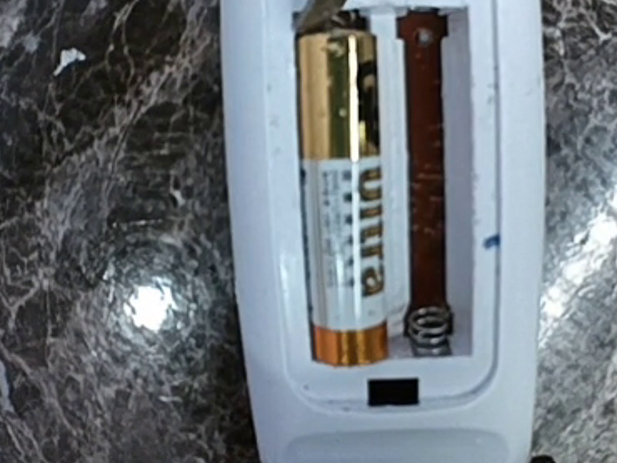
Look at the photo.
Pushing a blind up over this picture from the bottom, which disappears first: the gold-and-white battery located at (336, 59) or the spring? the spring
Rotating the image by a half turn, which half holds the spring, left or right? left
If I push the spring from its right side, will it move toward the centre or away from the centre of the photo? toward the centre
